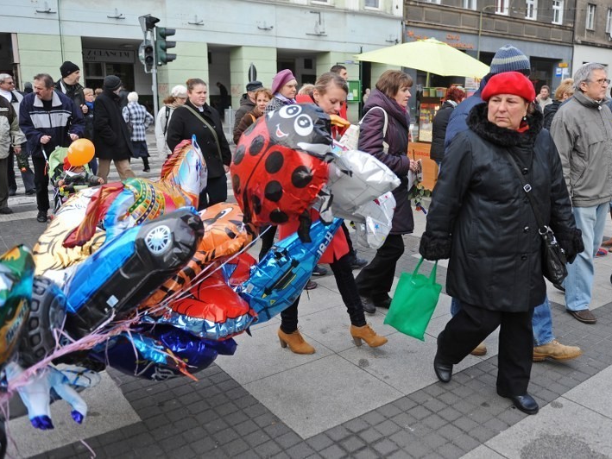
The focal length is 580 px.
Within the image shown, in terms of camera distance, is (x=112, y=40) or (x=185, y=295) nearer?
(x=185, y=295)

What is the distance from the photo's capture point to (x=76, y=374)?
2.35 metres

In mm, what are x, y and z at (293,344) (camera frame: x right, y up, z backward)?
(-83, -794, -3996)

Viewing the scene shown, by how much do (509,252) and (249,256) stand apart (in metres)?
1.40

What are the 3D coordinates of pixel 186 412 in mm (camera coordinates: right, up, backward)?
(-674, -1031, -3265)

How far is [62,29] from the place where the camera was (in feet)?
59.5

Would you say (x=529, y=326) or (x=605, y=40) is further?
(x=605, y=40)

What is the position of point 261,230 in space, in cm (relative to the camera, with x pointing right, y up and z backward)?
(-23, -1, -297)

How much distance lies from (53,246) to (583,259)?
12.4 feet

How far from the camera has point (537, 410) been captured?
3.26 meters

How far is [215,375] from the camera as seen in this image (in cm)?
371

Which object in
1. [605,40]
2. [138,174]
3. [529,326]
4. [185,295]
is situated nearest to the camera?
[185,295]

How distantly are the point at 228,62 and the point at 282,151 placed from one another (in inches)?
953

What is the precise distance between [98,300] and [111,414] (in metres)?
1.27

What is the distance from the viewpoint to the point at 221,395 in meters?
3.46

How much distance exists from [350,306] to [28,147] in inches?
228

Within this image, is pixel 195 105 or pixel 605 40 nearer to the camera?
pixel 195 105

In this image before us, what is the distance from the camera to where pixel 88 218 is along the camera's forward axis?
240cm

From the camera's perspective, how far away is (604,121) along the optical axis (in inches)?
177

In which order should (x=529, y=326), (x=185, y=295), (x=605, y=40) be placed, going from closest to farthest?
(x=185, y=295), (x=529, y=326), (x=605, y=40)

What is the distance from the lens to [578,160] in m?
4.49

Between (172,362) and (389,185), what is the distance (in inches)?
53.3

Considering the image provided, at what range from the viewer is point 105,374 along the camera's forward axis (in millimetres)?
3712
